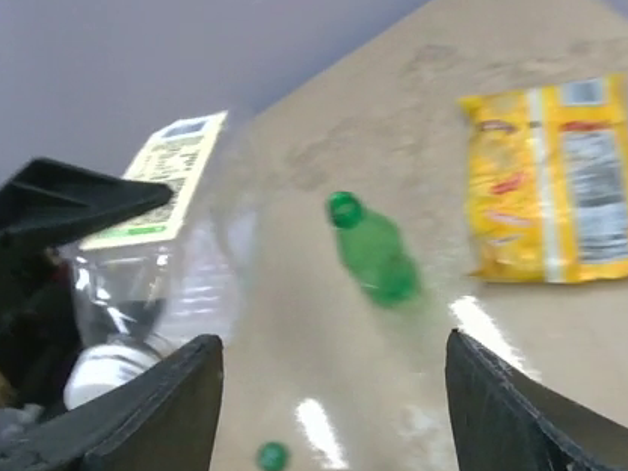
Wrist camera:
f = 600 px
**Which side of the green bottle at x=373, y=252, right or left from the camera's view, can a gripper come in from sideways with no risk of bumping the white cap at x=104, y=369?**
right

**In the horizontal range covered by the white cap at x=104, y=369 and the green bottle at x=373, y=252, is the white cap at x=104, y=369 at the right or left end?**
left

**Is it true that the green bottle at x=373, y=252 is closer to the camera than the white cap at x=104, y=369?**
no

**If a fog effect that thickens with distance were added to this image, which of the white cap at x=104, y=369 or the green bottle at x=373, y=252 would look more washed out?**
the green bottle

